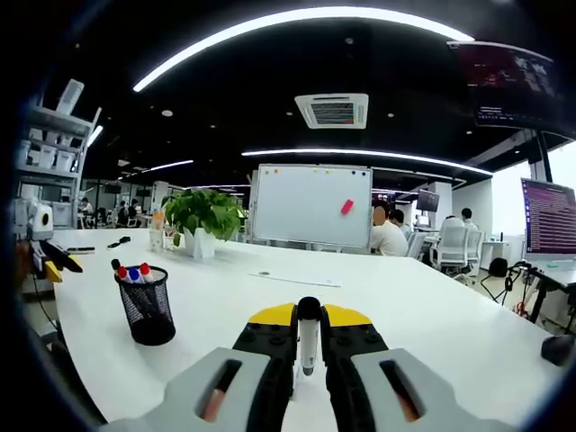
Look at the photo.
**farther from camera: pixel (x=155, y=268) than pixel (x=224, y=187)? Return a boolean.**
False

**If you measured from the camera, would pixel (x=443, y=324) or pixel (x=353, y=128) be closer?**
Pixel (x=443, y=324).

**How far into the scene is pixel (x=246, y=175), counting from the camera?**
4.80 m.

**Identify whichever of pixel (x=361, y=197) and pixel (x=419, y=225) lies farther from the camera.**
Pixel (x=419, y=225).

